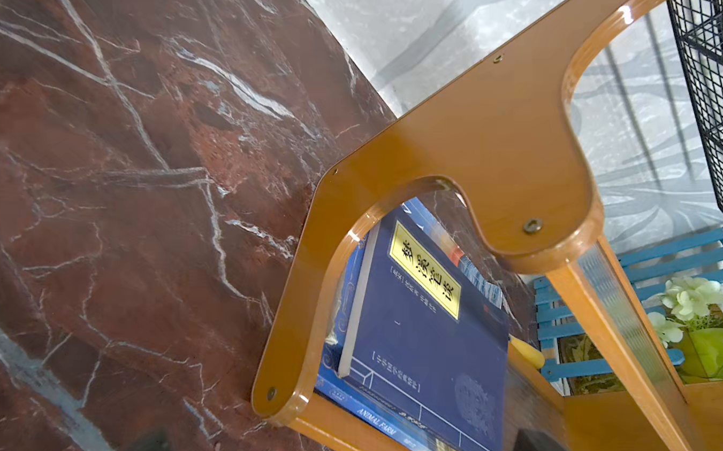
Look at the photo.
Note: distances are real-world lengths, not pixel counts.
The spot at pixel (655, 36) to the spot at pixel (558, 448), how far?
~0.502 metres
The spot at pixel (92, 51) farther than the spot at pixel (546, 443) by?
~0.109 metres
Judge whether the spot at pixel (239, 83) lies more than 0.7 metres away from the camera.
No
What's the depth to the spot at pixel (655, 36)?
~0.427 metres
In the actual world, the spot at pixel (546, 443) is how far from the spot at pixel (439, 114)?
~0.182 metres
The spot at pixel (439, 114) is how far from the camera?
~0.228 metres
